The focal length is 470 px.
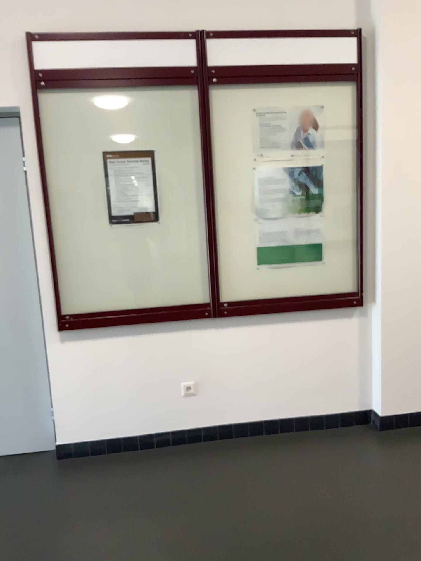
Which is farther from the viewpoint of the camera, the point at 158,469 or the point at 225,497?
the point at 158,469

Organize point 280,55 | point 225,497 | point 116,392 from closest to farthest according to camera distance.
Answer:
1. point 225,497
2. point 280,55
3. point 116,392

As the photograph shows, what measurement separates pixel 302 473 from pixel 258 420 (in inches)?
20.0

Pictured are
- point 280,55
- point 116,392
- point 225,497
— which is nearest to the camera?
point 225,497

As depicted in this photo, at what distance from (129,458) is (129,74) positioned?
217 centimetres

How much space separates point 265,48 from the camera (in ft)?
8.63

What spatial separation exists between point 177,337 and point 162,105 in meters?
1.34

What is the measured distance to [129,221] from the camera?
2686 mm

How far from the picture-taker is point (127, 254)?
2.72 metres

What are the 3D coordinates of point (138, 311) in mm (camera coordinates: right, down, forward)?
(-430, 190, 2770)

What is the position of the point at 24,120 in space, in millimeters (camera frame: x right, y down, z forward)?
(-1004, -850, 2533)

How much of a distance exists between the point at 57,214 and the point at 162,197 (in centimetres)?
59

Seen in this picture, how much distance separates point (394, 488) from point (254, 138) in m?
2.01

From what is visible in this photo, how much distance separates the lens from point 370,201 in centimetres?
282

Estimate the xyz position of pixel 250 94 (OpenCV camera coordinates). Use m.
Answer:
(0.22, -1.04, 2.67)

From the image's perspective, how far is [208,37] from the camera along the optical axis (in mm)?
2590

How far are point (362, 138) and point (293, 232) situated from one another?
0.68 m

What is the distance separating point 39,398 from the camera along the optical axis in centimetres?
289

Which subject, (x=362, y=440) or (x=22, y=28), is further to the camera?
(x=362, y=440)

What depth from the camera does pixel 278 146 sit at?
2727 millimetres

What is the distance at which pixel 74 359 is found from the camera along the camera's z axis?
9.12 feet

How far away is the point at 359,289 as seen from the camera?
9.59 feet

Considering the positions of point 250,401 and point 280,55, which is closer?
point 280,55
